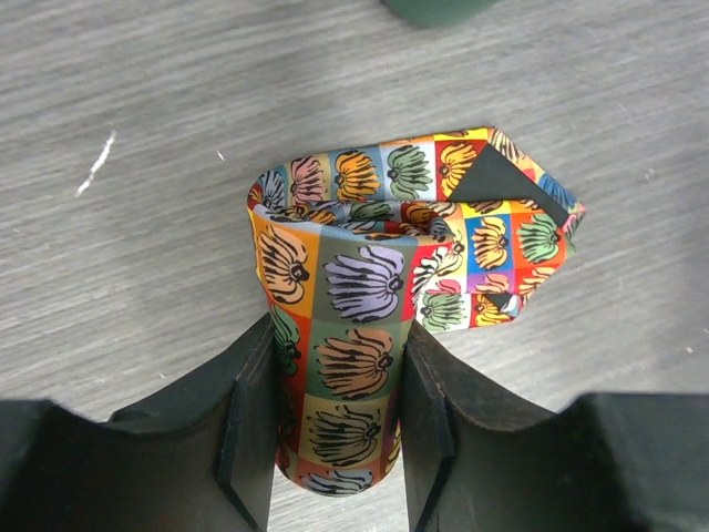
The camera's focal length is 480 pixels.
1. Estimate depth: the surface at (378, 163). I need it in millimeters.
The estimated depth of the surface at (378, 163) from the camera is 176 mm.
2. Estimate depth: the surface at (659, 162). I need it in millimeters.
The estimated depth of the surface at (659, 162) from the camera is 202 mm.
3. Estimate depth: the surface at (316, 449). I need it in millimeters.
The estimated depth of the surface at (316, 449) from the camera is 124 mm.
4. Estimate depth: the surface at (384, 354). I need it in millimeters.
The estimated depth of the surface at (384, 354) from the camera is 117 mm.
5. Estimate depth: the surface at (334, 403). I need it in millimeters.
The estimated depth of the surface at (334, 403) from the camera is 120 mm.
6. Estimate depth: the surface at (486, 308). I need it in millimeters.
The estimated depth of the surface at (486, 308) from the camera is 192 mm.
